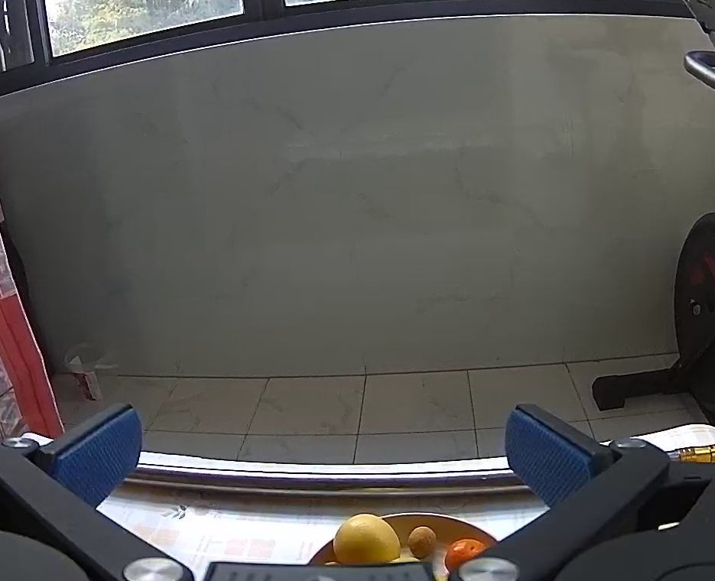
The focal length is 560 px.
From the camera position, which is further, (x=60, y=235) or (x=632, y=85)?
(x=60, y=235)

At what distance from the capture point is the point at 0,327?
3.171ft

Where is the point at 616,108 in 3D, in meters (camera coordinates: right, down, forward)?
(0.669, -0.456, 1.299)

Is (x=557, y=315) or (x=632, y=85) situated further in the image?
(x=557, y=315)

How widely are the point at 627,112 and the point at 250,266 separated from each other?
43.43 inches

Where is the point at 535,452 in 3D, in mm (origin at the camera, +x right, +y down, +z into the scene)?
(38, 34, 113)

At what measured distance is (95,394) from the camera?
1.618 m

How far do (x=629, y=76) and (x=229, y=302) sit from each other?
126.7 cm

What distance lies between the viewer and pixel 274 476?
0.583 meters

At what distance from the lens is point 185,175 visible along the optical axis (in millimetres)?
1483

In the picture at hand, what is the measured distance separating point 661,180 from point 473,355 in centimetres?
72.5

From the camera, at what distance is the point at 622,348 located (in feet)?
5.115

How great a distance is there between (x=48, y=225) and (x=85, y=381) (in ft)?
1.640

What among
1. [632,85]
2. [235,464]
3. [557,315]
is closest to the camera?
[235,464]

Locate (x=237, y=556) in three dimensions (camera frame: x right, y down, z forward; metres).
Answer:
(-0.114, 0.262, 0.508)

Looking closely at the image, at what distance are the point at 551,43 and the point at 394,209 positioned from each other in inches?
23.33

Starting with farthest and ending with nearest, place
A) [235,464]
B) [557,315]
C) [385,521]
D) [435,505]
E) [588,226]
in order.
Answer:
[557,315] → [588,226] → [235,464] → [435,505] → [385,521]

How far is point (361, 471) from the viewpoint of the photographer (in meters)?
0.583

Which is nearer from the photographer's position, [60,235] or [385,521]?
[385,521]

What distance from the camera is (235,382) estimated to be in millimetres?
1705

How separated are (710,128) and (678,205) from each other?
0.232 m

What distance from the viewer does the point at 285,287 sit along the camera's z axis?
1.588 m

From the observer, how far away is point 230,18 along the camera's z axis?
143.6 centimetres
